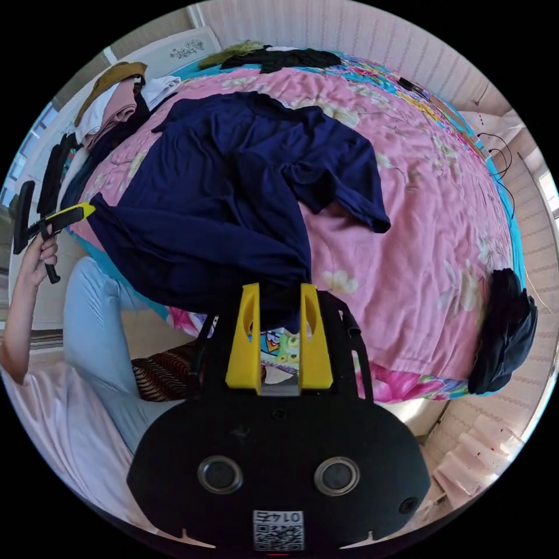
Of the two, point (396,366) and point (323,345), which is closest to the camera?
Going with point (323,345).

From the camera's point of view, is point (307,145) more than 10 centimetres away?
Yes

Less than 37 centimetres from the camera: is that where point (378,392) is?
Yes

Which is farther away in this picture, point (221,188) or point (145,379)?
Point (145,379) is more distant.

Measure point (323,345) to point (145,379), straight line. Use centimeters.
Best guess: 41.9 centimetres.

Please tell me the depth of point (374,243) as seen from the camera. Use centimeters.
Roughly 17.9 centimetres from the viewpoint.

